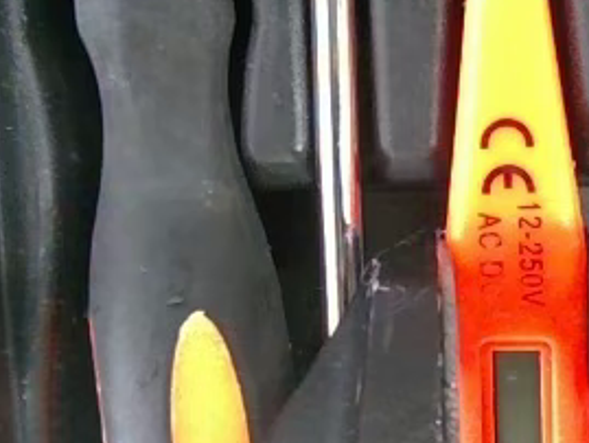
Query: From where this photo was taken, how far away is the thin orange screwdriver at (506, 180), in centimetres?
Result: 9.0 centimetres
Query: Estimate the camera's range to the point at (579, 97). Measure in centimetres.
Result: 9.0 centimetres
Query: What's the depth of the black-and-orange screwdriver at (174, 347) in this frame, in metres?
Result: 0.099 metres
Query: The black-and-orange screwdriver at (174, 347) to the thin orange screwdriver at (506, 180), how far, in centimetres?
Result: 4.1 centimetres
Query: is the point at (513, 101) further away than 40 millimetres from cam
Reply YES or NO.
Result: YES
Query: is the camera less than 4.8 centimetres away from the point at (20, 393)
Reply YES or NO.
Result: NO
